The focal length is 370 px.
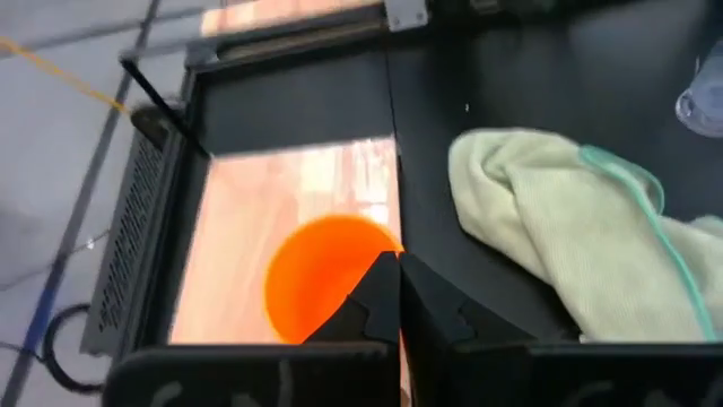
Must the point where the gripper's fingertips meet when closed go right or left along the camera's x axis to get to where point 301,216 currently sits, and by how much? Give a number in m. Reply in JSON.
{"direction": "left", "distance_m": 0.070}

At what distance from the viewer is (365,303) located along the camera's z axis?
0.234 feet

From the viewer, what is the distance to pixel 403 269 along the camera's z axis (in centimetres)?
9.0

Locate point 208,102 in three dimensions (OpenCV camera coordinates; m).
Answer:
(-0.223, -0.150, 0.520)

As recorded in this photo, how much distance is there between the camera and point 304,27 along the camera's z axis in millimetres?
552

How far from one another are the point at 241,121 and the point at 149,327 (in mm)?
271

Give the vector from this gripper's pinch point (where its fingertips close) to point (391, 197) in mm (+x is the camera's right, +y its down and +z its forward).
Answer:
(15, -28, 231)

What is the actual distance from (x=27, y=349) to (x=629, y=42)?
6.425 ft

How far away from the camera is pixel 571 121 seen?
397 millimetres

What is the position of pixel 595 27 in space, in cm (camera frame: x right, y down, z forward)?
(29.2, -22.7, 45.7)

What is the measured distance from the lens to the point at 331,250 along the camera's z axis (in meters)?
0.254

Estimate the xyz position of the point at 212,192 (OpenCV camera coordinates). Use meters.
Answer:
(-0.155, -0.015, 0.374)

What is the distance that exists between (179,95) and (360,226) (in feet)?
1.399

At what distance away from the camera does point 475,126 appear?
0.419 meters

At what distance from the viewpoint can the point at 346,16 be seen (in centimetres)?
54.5

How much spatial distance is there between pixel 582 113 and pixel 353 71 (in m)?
0.286

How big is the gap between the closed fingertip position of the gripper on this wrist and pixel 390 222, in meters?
0.219

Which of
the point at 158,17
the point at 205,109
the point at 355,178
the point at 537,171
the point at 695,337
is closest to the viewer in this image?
the point at 695,337

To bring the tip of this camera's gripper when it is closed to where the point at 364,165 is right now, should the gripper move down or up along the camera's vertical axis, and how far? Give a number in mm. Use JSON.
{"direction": "up", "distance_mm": 60}

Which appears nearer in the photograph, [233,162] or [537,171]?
[537,171]

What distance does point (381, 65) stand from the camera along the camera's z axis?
49.4cm

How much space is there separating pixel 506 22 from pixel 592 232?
1.110 feet

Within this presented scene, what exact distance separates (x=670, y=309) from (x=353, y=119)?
0.354 metres

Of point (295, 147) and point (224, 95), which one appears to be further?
point (224, 95)

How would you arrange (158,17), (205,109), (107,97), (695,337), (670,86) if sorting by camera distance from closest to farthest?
(695,337), (670,86), (205,109), (107,97), (158,17)

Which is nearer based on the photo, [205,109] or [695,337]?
[695,337]

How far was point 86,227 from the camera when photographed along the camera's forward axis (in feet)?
5.221
